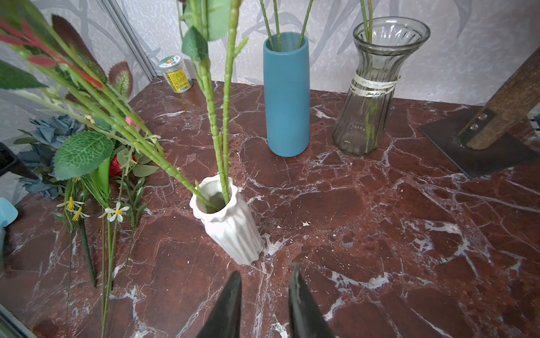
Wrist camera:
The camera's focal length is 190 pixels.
the white vase located at column 228, row 216 distance along gripper axis = 97 mm
sideways alignment to the white vase located at column 228, row 216 = 39 mm to the left
